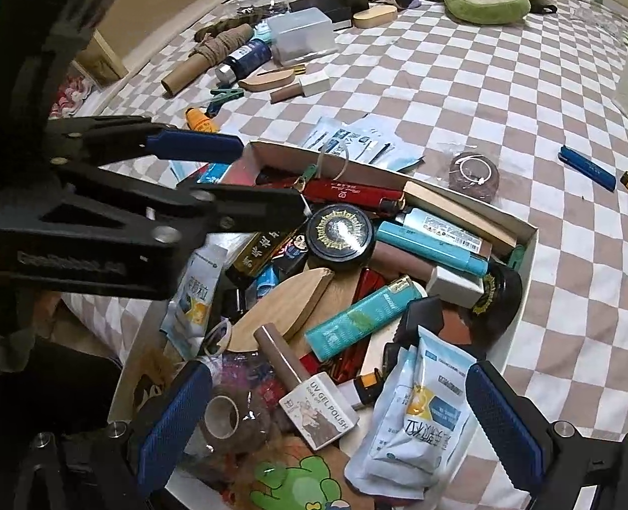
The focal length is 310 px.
distance camera pixel (201,40)
In m, please.
=> 0.487 m
Would you say pixel (336,454) lies more than 0.1 m from where the camera is?
=> yep
Which is nearer in depth, pixel (477,228) or pixel (275,457)?
=> pixel (275,457)
How far away does pixel (84,286) sit from the point where this was shot? In m, please.
=> 0.069 m
From this vantage point, how far off is pixel (438,307)? In m, please.
=> 0.183 m
